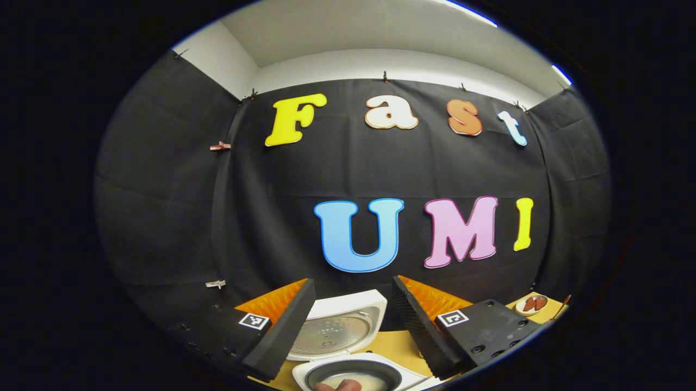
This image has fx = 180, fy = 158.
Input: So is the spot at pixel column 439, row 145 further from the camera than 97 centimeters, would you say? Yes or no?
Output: no
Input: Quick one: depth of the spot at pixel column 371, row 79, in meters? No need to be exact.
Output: Looks like 0.74 meters.
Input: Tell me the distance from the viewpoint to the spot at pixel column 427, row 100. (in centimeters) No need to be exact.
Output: It's about 69 centimeters away.
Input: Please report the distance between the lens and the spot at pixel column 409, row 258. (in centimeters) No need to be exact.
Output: Maybe 58 centimeters.
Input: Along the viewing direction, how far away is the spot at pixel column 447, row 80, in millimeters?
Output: Approximately 720 millimeters.
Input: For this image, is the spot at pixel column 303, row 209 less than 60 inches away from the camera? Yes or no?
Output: yes
